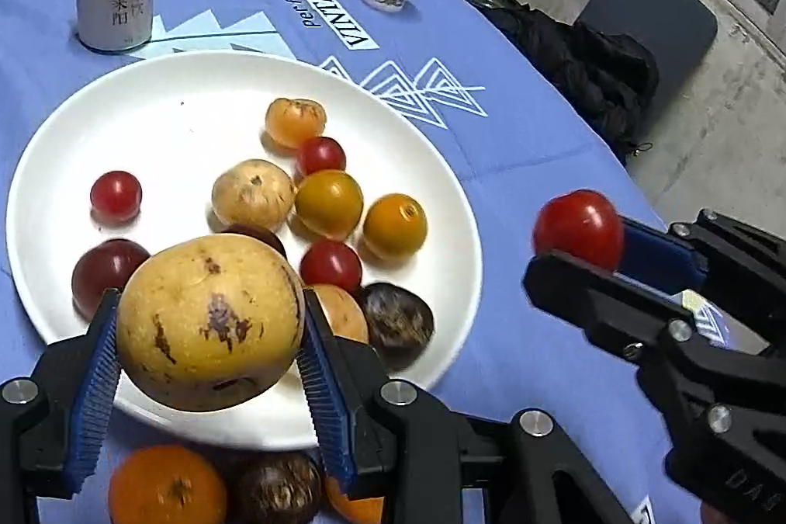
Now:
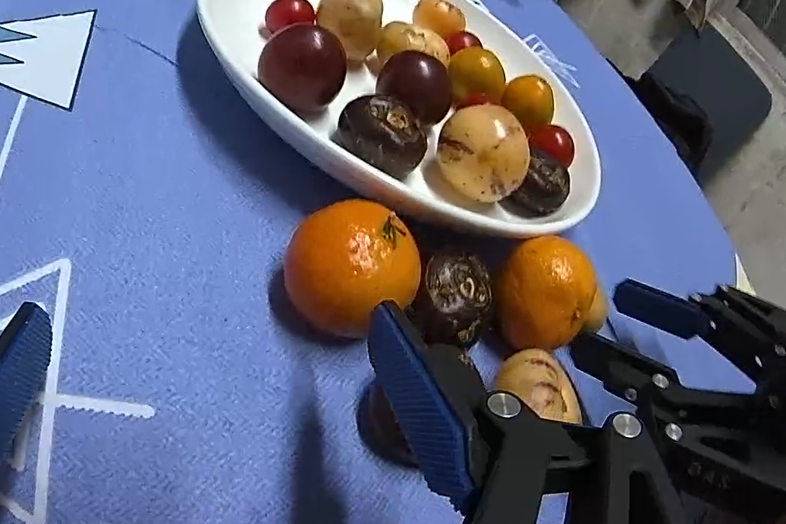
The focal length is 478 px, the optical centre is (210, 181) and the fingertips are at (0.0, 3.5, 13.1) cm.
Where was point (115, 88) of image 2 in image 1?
out of view
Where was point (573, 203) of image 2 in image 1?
[442, 340]
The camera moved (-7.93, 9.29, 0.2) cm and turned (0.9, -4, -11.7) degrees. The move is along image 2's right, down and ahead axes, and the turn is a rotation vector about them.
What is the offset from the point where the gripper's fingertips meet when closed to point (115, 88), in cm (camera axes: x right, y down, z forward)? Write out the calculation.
Same point in image 1: out of view, so can't triangulate
Estimated depth ~ 22.0 cm
Right of the camera ~ -4.5 cm
Down from the camera ~ -4.4 cm
From the fingertips = (right, down, depth) - fingertips = (-4.5, -4.4, 22.0) - (0.0, 3.5, 13.1) = (-4.5, -7.9, 8.9) cm
Between the fingers? no
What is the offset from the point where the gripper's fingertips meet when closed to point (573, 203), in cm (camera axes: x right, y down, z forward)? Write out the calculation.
Same point in image 1: (442, 340)
Lens distortion: too large to triangulate
Estimated depth ~ 19.1 cm
Right of the camera ~ 18.4 cm
Down from the camera ~ 1.1 cm
From the fingertips = (right, down, depth) - fingertips = (18.4, 1.1, 19.1) - (0.0, 3.5, 13.1) = (18.4, -2.4, 6.0) cm
Between the fingers? no
